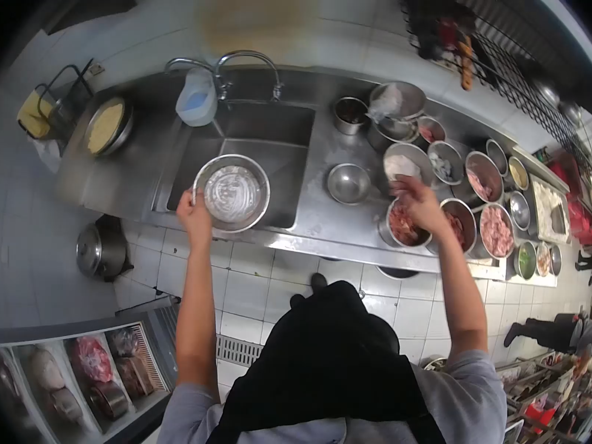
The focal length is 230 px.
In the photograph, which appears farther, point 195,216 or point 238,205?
point 238,205

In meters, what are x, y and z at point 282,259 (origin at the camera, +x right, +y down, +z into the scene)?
(-0.088, 0.241, 1.449)

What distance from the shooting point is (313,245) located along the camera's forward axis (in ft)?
2.18

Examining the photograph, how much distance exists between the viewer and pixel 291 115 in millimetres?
1018

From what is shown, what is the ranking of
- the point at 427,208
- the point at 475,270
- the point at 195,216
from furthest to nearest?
the point at 475,270, the point at 195,216, the point at 427,208

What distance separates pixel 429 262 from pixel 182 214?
69.6cm

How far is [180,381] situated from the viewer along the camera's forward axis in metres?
0.27

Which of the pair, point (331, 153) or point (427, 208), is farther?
point (331, 153)

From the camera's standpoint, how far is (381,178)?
0.72 m

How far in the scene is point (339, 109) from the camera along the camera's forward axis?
26.87 inches

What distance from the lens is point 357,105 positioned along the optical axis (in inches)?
26.12

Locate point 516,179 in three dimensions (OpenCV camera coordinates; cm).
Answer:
(91.1, -19.7, 59.0)

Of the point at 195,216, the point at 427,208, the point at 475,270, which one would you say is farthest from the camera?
the point at 475,270

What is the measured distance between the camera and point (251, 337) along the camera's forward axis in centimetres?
130.0

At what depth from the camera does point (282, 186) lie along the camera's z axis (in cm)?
103.1

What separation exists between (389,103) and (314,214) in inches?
15.92

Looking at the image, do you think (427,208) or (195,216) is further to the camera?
(195,216)

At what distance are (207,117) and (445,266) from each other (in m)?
0.84

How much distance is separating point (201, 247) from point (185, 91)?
0.59m

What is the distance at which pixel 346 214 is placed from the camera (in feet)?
2.32

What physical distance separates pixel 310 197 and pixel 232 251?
0.93 meters

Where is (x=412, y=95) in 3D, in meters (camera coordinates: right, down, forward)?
(0.355, -0.401, 0.556)

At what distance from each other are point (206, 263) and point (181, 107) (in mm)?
573
